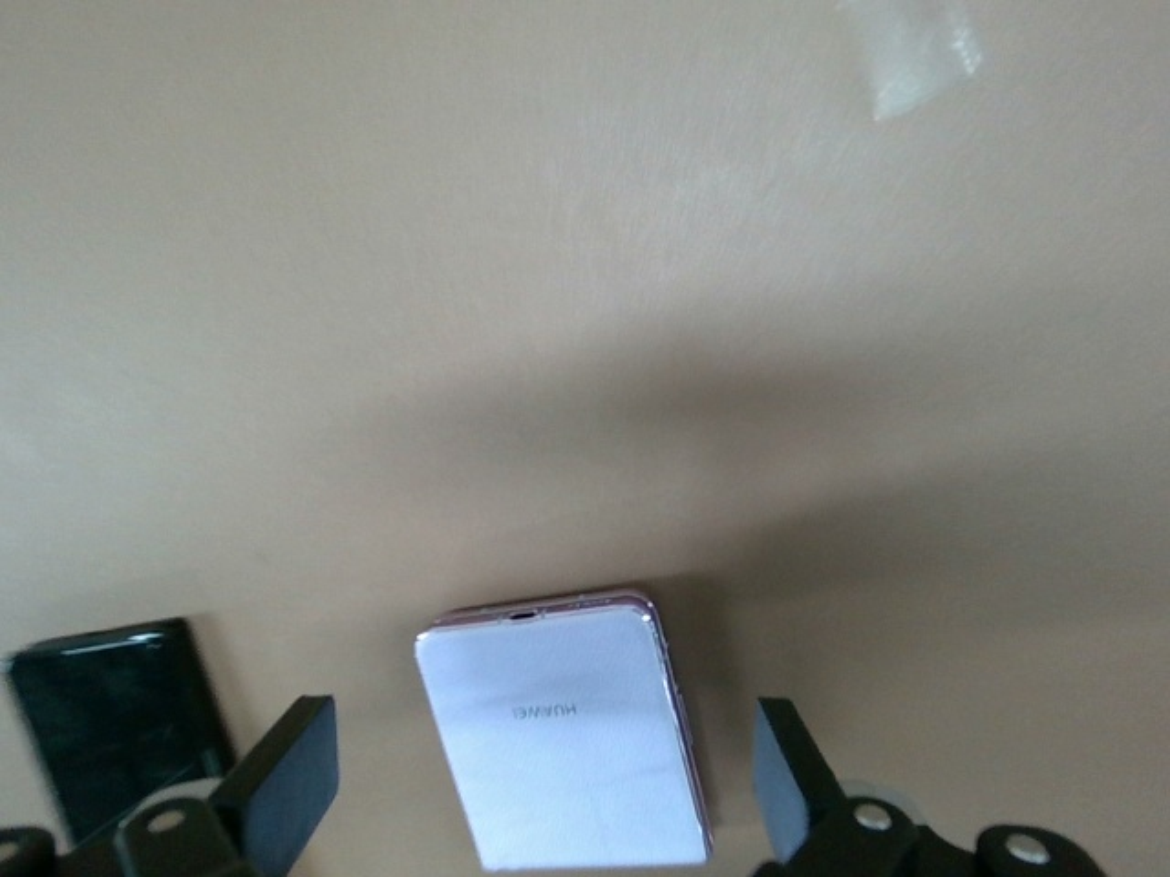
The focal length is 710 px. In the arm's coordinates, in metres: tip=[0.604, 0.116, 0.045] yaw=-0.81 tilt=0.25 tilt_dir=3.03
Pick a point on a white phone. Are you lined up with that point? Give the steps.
White phone: pixel (554, 695)
Spot straight below the gripper: (579, 634)
Gap right in the image ≈ -0.007 m
Gap up in the image ≈ -0.021 m
Image right, in the arm's axes = (cos(yaw), sin(yaw)) = (cos(-0.81), sin(-0.81)) = (0.689, -0.724)
Image up, in the arm's axes = (-sin(yaw), cos(yaw)) = (0.724, 0.689)
Move = gap right · image right + gap up · image up = -0.007 · (0.689, -0.724) + (-0.021) · (0.724, 0.689) = (-0.020, -0.009) m
New position = tip + move = (0.604, 0.116) + (-0.020, -0.009) = (0.584, 0.107) m
Length of the move = √((-0.020)² + (-0.009)²) = 0.022 m
Lined up (within 0.02 m)? 0.022 ≥ 0.02, so no
